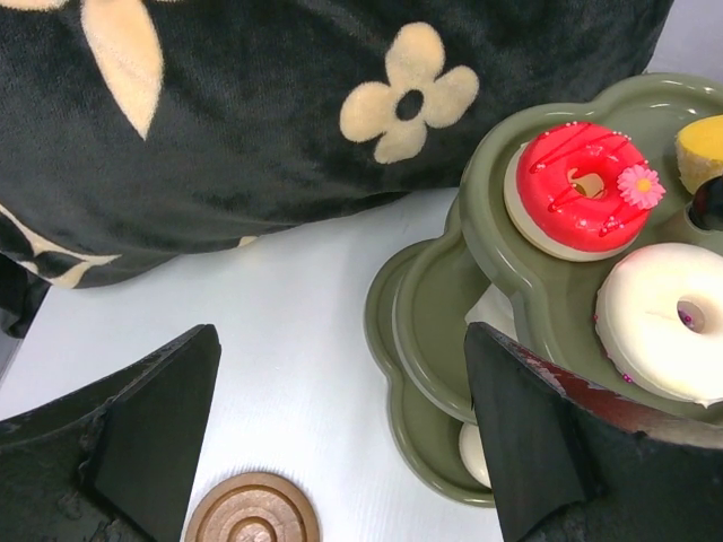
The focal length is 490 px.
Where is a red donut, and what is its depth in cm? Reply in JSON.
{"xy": [581, 225], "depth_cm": 21.4}
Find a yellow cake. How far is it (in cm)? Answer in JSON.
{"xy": [717, 134], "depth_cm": 23.9}
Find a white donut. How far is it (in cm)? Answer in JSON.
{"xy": [697, 364], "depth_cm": 19.1}
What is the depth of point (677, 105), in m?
0.268
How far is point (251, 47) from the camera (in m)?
0.297
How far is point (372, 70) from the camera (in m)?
0.326
